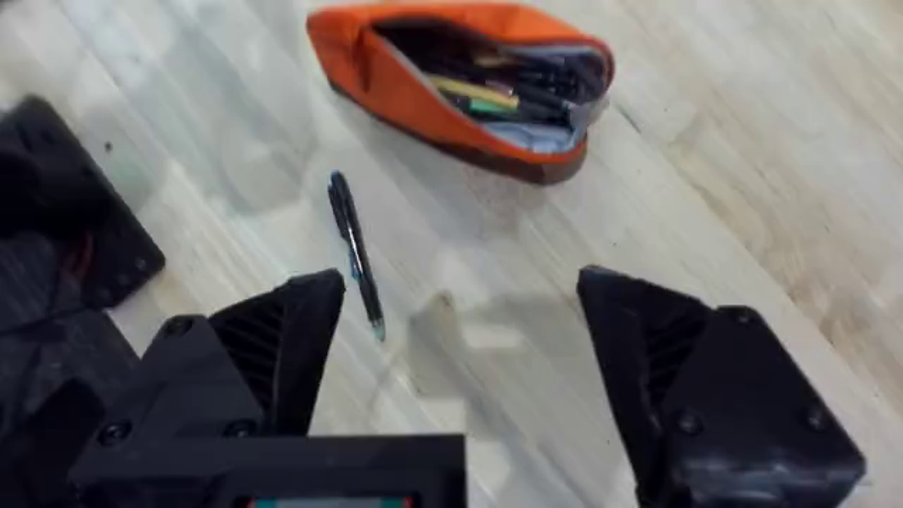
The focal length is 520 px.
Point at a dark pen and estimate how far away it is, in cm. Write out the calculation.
Location: (340, 191)
Edge pixels: (333, 173), (379, 339)
Size in the image = sqrt((379 - 333)^2 + (339 - 173)^2) = 172 px
Real size ≈ 14.4 cm
Distance = focal length * real size / size in the image = 520 * 14.4 / 172 = 43.5 cm
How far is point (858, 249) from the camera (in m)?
0.397
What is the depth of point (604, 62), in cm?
35.0
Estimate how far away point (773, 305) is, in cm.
40.0
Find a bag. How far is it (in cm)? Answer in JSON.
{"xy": [484, 76], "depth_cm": 39.4}
